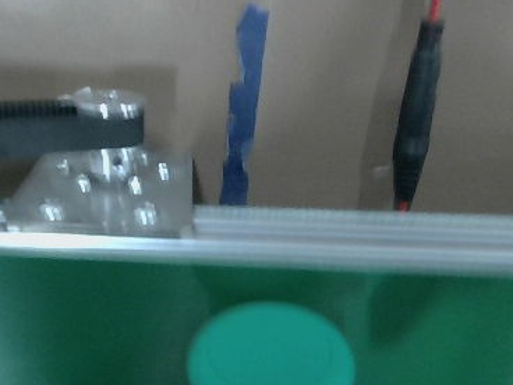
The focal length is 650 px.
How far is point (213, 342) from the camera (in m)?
0.167
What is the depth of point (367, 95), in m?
0.235
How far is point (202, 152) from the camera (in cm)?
24.3
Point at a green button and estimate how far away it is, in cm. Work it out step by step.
Position in the image: (269, 364)
Endpoints: (187, 365), (353, 365)
Apparent span = 353 − 187 = 166 px
Real span ≈ 4.2 cm
Distance from the camera = focal length × real span ÷ apparent span = 650 × 4.2 ÷ 166 = 16.4 cm
